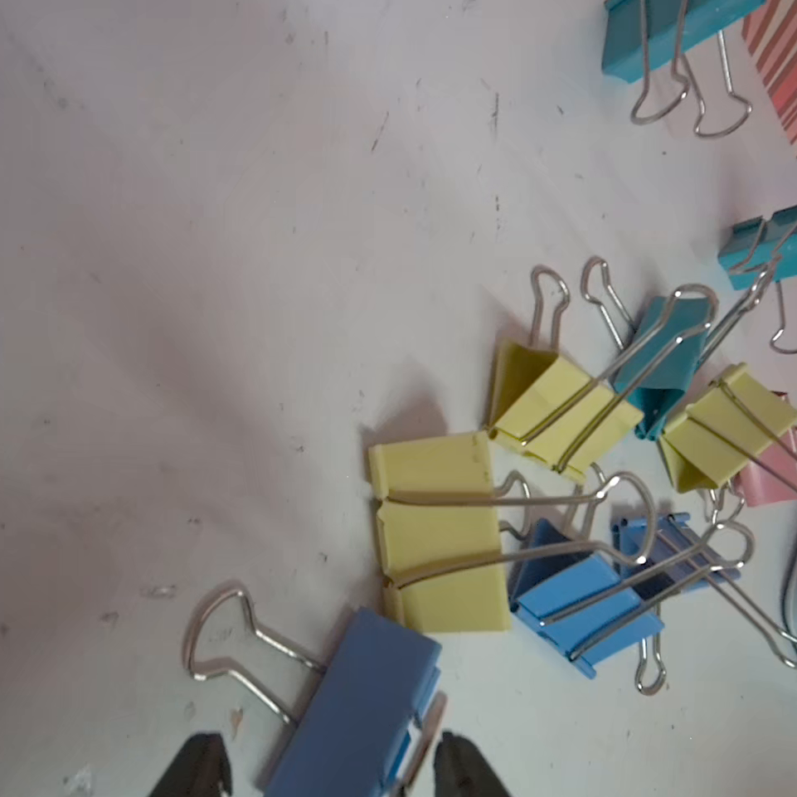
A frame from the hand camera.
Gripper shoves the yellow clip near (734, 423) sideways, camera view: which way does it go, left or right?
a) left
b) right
b) right
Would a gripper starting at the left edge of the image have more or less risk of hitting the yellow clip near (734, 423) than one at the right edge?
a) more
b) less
b) less
